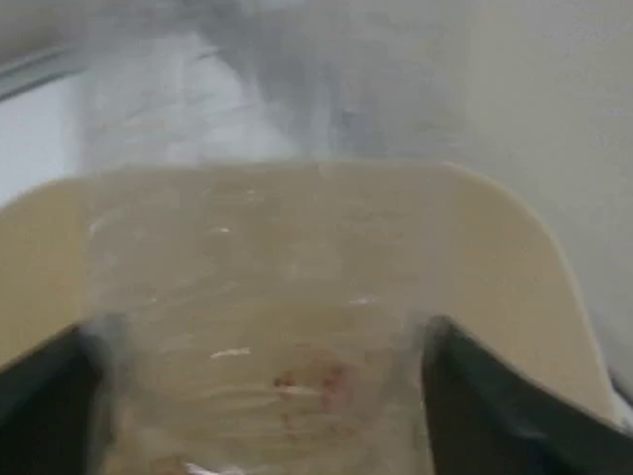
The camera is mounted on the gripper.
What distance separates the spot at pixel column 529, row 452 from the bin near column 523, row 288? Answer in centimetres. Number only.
18.5
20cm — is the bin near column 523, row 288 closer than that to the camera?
no
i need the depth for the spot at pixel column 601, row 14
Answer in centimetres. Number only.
38.9
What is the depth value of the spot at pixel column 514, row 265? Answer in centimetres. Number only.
26.4
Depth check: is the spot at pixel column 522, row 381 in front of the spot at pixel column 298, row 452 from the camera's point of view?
yes
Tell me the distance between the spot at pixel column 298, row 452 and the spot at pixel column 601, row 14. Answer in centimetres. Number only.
31.9
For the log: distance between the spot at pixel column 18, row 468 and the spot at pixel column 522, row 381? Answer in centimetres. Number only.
6.9
